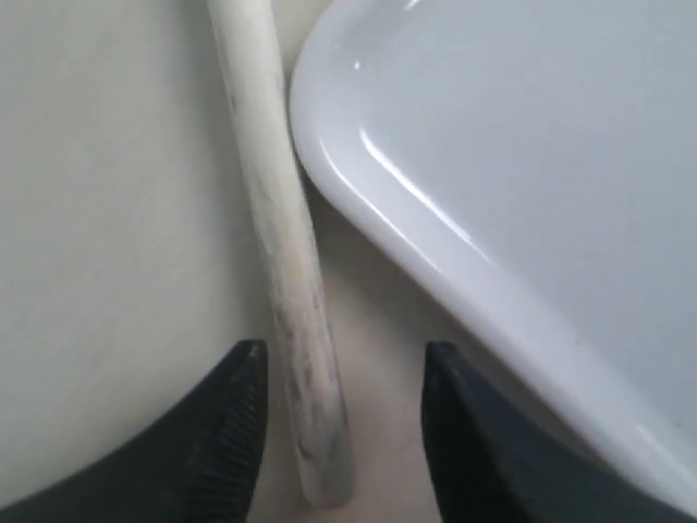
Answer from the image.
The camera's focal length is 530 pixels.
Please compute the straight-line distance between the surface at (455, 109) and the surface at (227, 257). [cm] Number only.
6.9
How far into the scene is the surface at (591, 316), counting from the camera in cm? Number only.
14.4
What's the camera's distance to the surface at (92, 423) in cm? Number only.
14.0
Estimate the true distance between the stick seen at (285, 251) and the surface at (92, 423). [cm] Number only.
7.1
